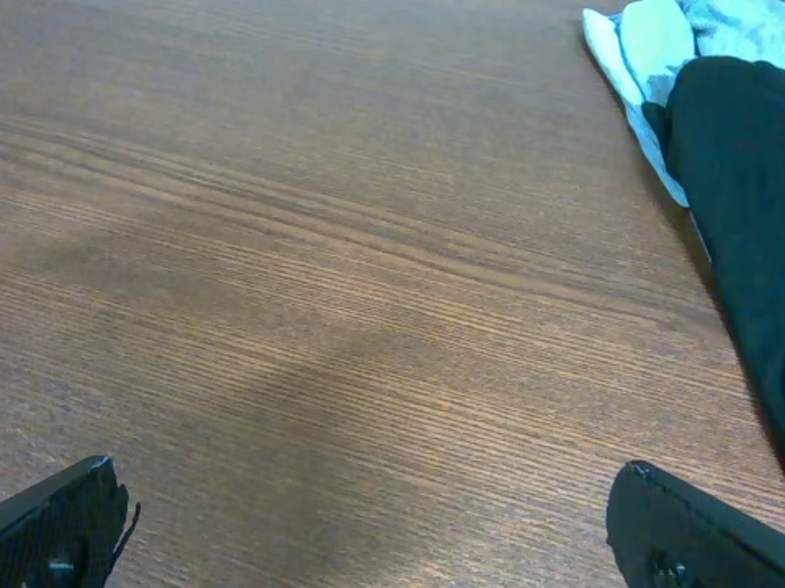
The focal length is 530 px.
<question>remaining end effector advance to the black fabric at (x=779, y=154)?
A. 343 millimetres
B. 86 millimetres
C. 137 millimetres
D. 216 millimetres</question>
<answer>D. 216 millimetres</answer>
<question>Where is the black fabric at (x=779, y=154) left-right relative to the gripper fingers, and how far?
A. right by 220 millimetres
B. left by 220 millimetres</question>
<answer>A. right by 220 millimetres</answer>
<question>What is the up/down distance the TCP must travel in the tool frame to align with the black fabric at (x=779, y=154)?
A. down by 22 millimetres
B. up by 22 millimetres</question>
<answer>B. up by 22 millimetres</answer>
